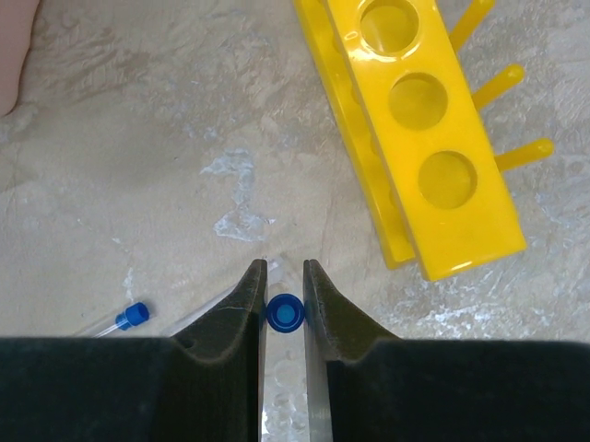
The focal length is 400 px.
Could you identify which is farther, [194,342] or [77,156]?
[77,156]

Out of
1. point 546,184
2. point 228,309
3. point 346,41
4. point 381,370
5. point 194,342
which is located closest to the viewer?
point 381,370

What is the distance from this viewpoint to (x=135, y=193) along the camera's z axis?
25.1cm

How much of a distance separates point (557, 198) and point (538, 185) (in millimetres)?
13

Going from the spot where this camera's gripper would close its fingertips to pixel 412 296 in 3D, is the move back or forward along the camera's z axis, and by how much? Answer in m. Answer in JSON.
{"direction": "forward", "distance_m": 0.091}

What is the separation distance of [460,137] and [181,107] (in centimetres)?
17.1

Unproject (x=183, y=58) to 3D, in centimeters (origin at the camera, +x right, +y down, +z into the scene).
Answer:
(-7.0, -10.2, 25.1)

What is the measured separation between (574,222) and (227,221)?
0.679 feet

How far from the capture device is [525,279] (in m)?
0.24

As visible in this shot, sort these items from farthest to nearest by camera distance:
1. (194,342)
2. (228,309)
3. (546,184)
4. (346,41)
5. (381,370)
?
(546,184) → (346,41) → (228,309) → (194,342) → (381,370)

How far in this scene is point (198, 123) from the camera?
0.820ft

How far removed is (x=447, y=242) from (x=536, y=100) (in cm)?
14.6

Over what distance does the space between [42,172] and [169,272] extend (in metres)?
0.11

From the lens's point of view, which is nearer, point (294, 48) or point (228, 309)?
point (228, 309)

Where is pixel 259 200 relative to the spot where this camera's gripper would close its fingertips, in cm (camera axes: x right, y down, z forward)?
(-1.9, -3.0, 9.7)

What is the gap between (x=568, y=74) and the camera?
237mm

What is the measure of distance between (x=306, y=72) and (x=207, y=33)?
0.07 m

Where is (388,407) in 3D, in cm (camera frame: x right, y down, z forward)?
(0.8, 1.7, 3.5)

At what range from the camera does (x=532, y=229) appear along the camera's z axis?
0.24 m

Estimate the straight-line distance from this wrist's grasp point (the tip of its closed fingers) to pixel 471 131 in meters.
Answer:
0.09

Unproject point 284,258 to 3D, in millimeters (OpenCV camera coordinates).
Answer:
(-7, 23, 245)

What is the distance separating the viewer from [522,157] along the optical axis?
169 millimetres

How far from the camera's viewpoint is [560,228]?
0.774 ft

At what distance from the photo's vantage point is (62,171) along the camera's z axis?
0.835 feet

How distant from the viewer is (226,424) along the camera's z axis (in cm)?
6.0

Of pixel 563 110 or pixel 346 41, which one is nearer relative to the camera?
pixel 346 41

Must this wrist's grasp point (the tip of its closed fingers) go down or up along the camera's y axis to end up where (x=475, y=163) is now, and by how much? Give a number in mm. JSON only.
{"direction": "up", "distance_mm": 39}
